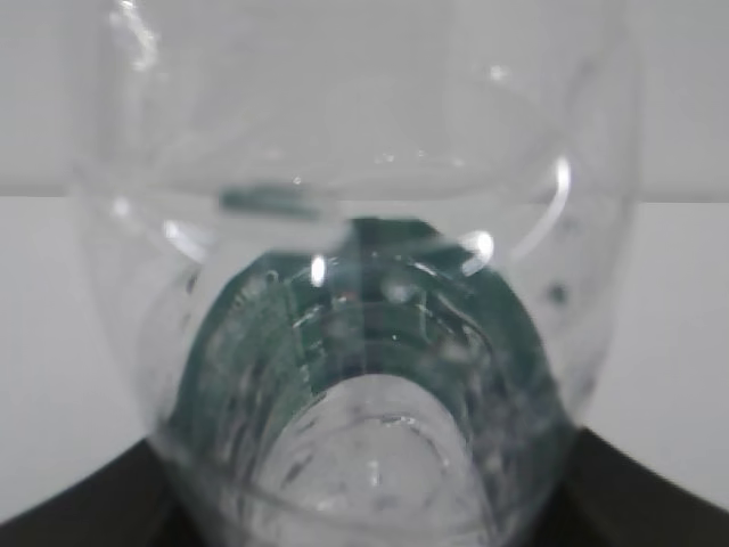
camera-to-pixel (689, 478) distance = 24 centimetres
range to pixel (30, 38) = 41 centimetres
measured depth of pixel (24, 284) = 37 centimetres
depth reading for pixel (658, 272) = 36 centimetres
